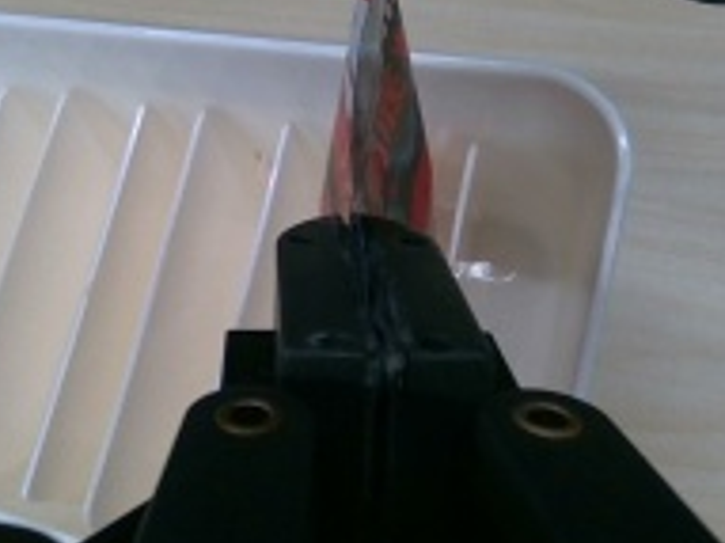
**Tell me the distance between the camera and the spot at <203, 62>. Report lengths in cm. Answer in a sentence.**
From where the picture was taken, the spot at <203, 62> is about 22.8 cm away.

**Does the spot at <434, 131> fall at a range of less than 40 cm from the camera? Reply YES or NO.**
YES

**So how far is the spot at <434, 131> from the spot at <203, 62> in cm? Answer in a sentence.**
The straight-line distance between the spot at <434, 131> and the spot at <203, 62> is 6.8 cm.

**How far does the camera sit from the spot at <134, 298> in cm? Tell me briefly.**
The spot at <134, 298> is at a depth of 25.1 cm.

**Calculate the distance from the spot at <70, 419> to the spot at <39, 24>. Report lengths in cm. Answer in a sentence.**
The straight-line distance between the spot at <70, 419> and the spot at <39, 24> is 11.7 cm.

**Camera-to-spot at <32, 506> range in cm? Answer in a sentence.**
The distance between the lens and the spot at <32, 506> is 24.2 cm.

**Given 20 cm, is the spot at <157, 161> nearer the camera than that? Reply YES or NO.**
NO

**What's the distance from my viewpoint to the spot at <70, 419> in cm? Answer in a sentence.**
The camera is separated from the spot at <70, 419> by 23.6 cm.

